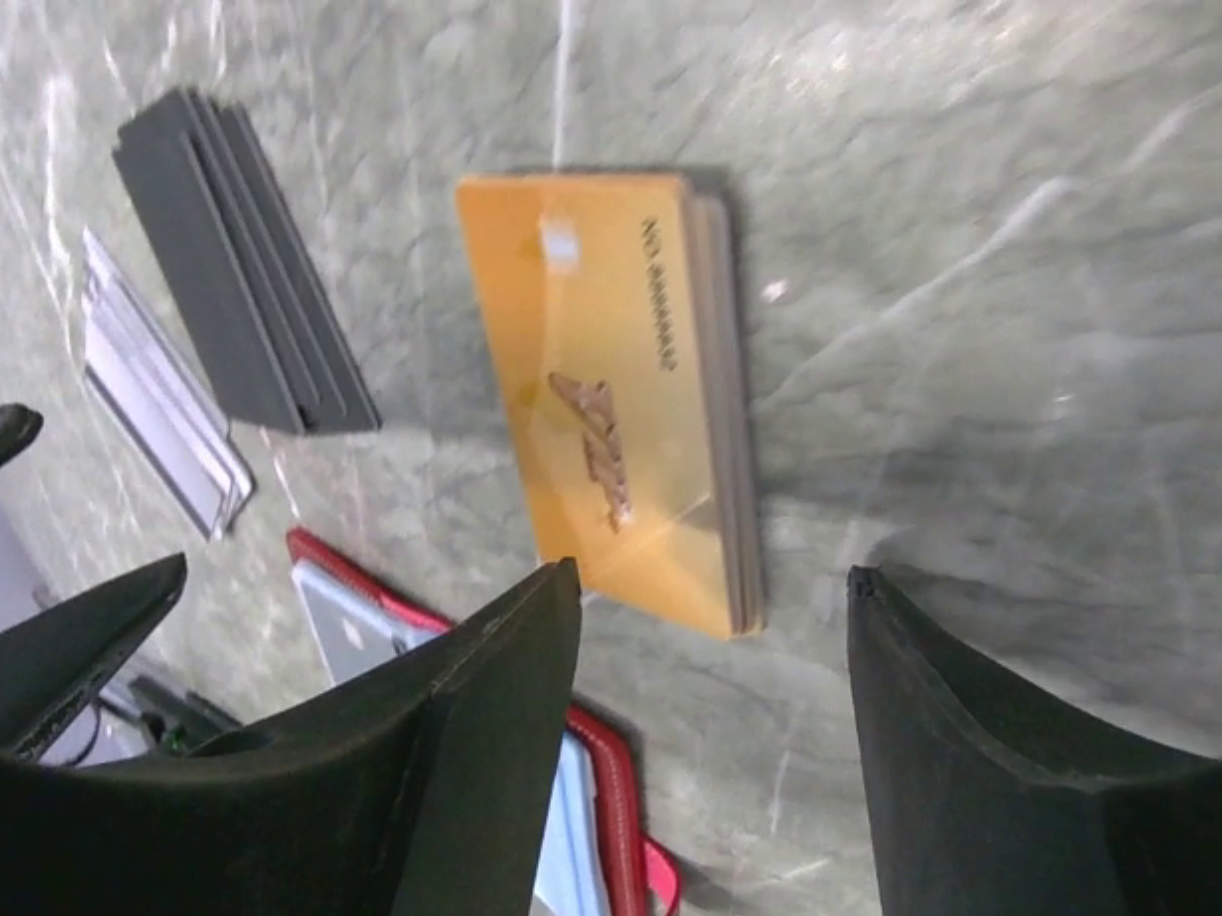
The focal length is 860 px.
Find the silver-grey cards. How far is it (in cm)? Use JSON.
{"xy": [161, 408], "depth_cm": 31.6}
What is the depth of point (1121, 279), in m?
0.106
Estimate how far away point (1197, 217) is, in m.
0.098
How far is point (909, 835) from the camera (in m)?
0.087
